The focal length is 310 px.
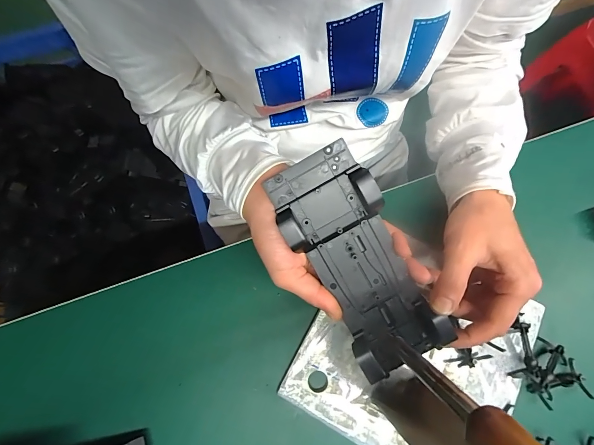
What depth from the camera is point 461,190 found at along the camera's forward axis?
0.951ft

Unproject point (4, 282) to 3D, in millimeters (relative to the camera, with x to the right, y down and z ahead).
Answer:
(-739, 151, 773)

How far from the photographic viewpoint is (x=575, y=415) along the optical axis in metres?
0.288

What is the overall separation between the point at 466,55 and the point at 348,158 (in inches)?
9.13

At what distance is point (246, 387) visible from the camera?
28.9 cm

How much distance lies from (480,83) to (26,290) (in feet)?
3.363

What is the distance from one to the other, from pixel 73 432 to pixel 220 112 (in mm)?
325

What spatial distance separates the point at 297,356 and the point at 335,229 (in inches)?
5.21

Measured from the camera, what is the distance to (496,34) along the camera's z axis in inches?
11.94

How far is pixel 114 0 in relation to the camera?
21.0cm

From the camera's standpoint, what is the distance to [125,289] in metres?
0.307

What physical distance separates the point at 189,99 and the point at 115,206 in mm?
659

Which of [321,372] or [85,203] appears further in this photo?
[85,203]

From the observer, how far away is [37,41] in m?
0.767

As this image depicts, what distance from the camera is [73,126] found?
0.740 metres

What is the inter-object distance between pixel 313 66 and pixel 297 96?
0.032 m

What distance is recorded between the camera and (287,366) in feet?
0.959

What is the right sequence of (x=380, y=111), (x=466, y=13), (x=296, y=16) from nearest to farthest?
1. (x=296, y=16)
2. (x=466, y=13)
3. (x=380, y=111)

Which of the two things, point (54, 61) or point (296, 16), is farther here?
point (54, 61)

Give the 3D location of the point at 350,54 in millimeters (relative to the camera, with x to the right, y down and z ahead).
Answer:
(45, -141, 257)

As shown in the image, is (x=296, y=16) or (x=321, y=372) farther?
(x=321, y=372)

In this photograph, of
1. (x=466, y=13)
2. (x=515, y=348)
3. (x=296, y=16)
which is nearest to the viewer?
(x=296, y=16)

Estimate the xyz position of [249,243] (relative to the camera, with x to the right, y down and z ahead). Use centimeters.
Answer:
(-5.0, 2.2, 32.1)
